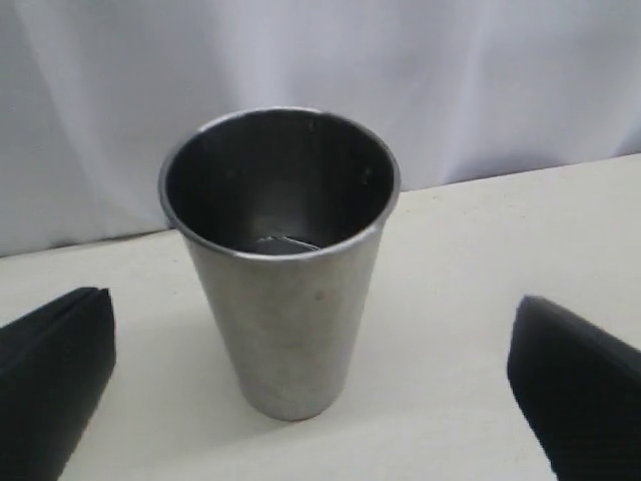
In terms of distance to the camera, between the grey metal cup at (280, 261) and point (627, 57) the larger belongs to point (627, 57).
In terms of distance to the camera, between point (463, 155) and point (380, 379) the larger belongs to point (463, 155).
In terms of distance to the camera, between point (495, 374) and point (363, 112) the larger belongs to point (363, 112).
The distance between the lens and point (94, 180) is 322 mm.
The Euclidean distance from point (495, 374) to the grey metal cup at (280, 261) measures 190 mm.
The distance from the camera to point (442, 25) is 319 mm.
